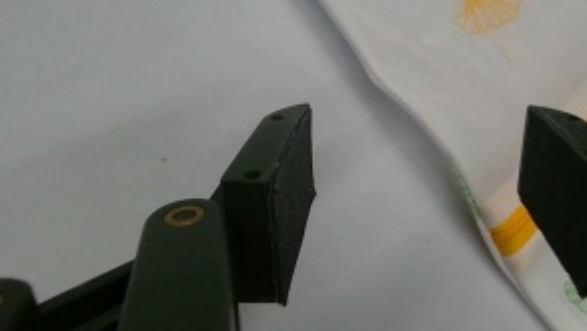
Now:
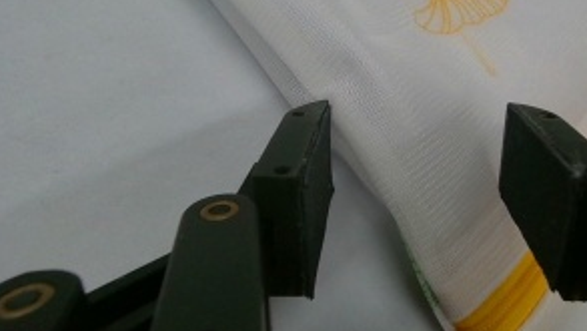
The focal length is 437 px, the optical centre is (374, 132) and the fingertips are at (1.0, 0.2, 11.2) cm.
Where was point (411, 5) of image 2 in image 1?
[451, 11]
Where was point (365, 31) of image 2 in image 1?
[418, 29]
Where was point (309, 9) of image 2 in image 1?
[380, 10]
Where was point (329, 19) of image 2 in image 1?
[394, 18]
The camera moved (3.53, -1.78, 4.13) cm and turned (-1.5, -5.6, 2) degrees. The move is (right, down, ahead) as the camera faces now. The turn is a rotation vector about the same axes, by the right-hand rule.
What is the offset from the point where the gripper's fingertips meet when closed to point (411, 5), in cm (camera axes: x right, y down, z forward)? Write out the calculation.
Match in image 1: (451, 11)
Lens distortion: small
Without the rotation = (451, 11) rotated by (1.5, 5.6, -2) degrees = (492, -8)
Shift in x = 492 − 411 = 81 px
Pixels from centre = 492 − 374 = 118 px
Depth = (focal length × move right − pixels from centre × move ahead) ÷ shift = (437 × 3.53 − 118 × 4.13) ÷ 81 = (1542.61 − 487.34) ÷ 81 = 1055.27 ÷ 81 = 13.0 cm
Right of the camera = (x − centre x) × depth ÷ focal length = (411 − 374) × 13.0 ÷ 437 = 1.1 cm
Down from the camera = (y − centre y) × depth ÷ focal length = (5 − 132) × 13.0 ÷ 437 = -3.8 cm
Offset = (right, down, depth) − fingertips = (1.1, -3.8, 13.0) − (1.0, 0.2, 11.2) = (0.1, -4.0, 1.8) cm
Would closing now pinch that exact spot? no
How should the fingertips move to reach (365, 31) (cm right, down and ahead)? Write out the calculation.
Match in image 1: (418, 29)
Lens distortion: small
Without the rotation = (418, 29) rotated by (1.5, 5.6, -2) degrees = (458, 13)
Shift in x = 458 − 365 = 93 px
Pixels from centre = 458 − 374 = 84 px
Depth = (focal length × move right − pixels from centre × move ahead) ÷ shift = (437 × 3.53 − 84 × 4.13) ÷ 93 = (1542.61 − 346.92) ÷ 93 = 1195.69 ÷ 93 = 12.9 cm
Right of the camera = (x − centre x) × depth ÷ focal length = (365 − 374) × 12.9 ÷ 437 = -0.3 cm
Down from the camera = (y − centre y) × depth ÷ focal length = (31 − 132) × 12.9 ÷ 437 = -3.0 cm
Offset = (right, down, depth) − fingertips = (-0.3, -3.0, 12.9) − (1.0, 0.2, 11.2) = (-1.3, -3.2, 1.7) cm
Would closing now pinch that exact spot? no
